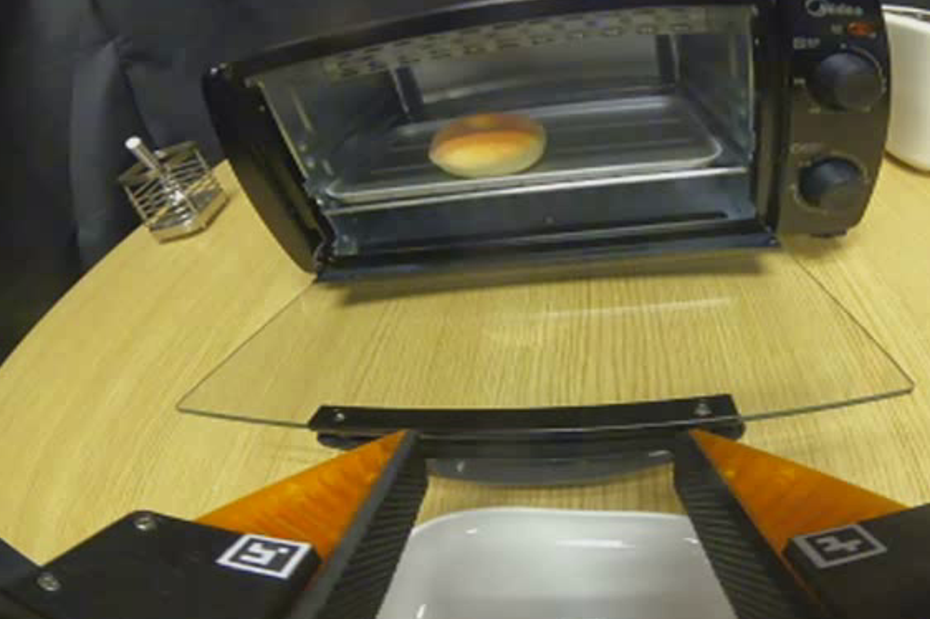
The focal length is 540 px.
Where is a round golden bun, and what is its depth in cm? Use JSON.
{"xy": [488, 144], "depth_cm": 32.8}
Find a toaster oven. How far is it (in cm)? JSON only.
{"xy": [642, 115], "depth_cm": 40.0}
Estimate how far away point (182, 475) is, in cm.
24.6
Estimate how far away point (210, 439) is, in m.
0.272
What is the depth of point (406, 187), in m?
0.329
